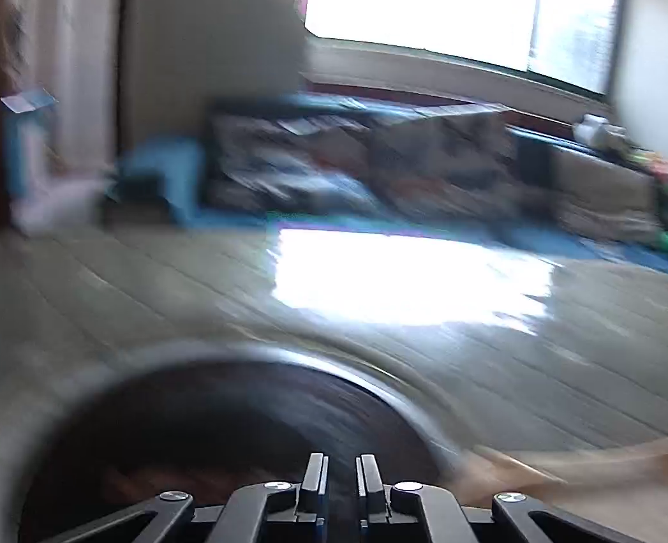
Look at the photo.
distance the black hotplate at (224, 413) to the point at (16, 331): 19 centimeters
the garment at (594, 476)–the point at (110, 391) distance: 29 centimeters
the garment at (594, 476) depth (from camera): 22 centimeters
